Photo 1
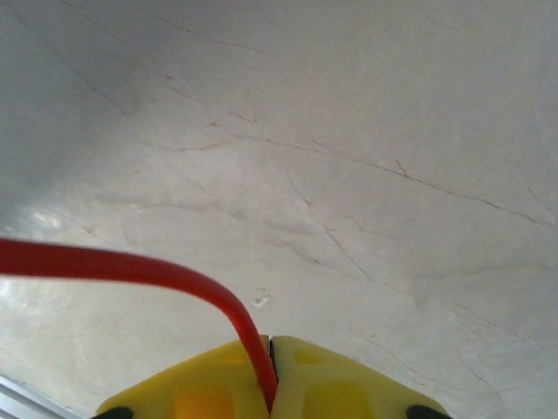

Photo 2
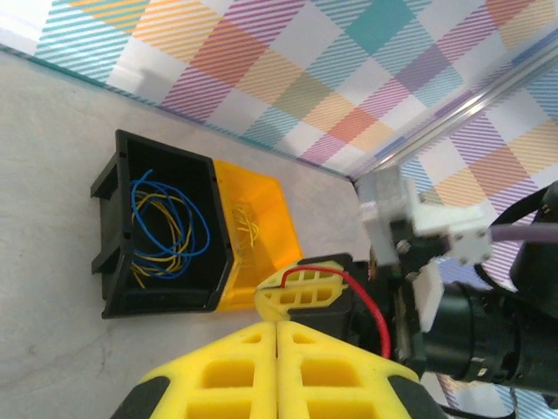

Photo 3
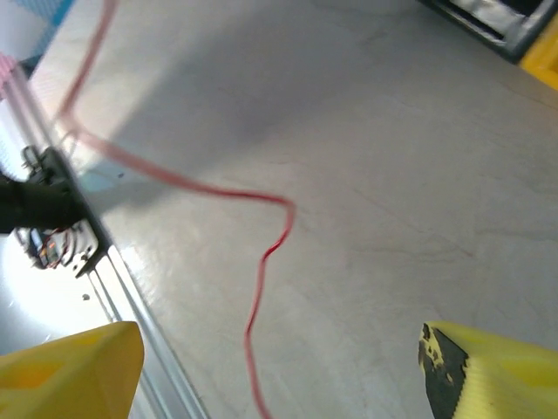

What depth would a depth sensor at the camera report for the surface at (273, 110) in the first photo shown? 0.166 meters
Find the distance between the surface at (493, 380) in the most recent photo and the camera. 0.063 meters
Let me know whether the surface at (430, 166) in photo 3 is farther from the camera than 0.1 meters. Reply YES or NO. YES
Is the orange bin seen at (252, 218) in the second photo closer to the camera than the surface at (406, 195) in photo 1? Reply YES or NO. NO
